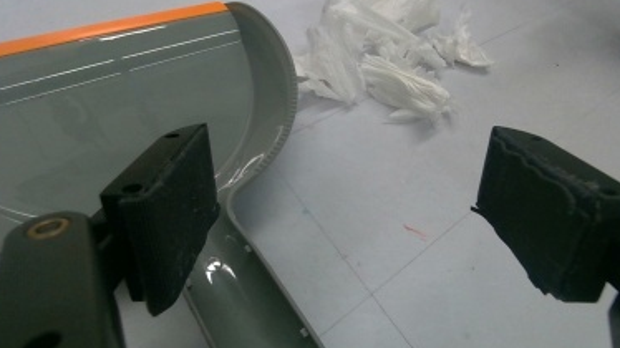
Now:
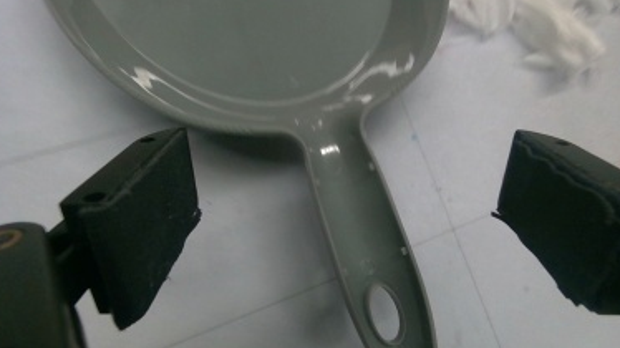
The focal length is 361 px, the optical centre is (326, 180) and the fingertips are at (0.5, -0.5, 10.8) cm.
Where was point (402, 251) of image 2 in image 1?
[301, 332]
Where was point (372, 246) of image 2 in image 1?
[273, 338]
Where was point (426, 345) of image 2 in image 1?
out of view
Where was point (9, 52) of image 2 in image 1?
out of view
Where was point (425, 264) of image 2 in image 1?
[349, 342]
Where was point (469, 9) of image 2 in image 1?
[327, 86]
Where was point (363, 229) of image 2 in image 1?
[260, 323]
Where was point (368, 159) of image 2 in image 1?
[244, 242]
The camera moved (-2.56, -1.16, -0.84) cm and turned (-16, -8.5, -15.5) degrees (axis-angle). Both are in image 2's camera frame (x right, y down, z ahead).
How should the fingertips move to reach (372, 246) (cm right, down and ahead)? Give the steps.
In image 1: (273, 338)
Lens distortion: small
With the camera's turn undone = (273, 338) rotated by (16, 8.5, 15.5) degrees = (305, 217)
Parallax in x = 305 - 372 = -67 px
Pixels from centre = 305 - 326 = -21 px
Depth = (focal length · move right - pixels from centre · move ahead) / parallax = (361 · (-2.56) - (-21) · (-0.84)) / (-67) = (-924.16 - 17.64) / (-67) = -941.8 / (-67) = 14.1 cm
Right of the camera = (x - centre x) · depth / focal length = (372 - 326) · 14.1 / 361 = 1.8 cm
Down from the camera = (y - centre y) · depth / focal length = (246 - 180) · 14.1 / 361 = 2.6 cm
From the fingertips = (right, down, depth) - fingertips = (1.8, 2.6, 14.1) - (0.5, -0.5, 10.8) = (1.3, 3.1, 3.3) cm
Would closing now pinch that exact spot? no
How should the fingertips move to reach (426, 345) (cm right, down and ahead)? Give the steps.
In image 1: out of view, so can't triangulate
Estimated depth ≈ 13.7 cm
Right of the camera = (x - centre x) · depth / focal length = (426 - 326) · 13.7 / 361 = 3.8 cm
Down from the camera = (y - centre y) · depth / focal length = (345 - 180) · 13.7 / 361 = 6.3 cm
From the fingertips = (right, down, depth) - fingertips = (3.8, 6.3, 13.7) - (0.5, -0.5, 10.8) = (3.3, 6.8, 2.9) cm
Would closing now pinch that exact spot? no
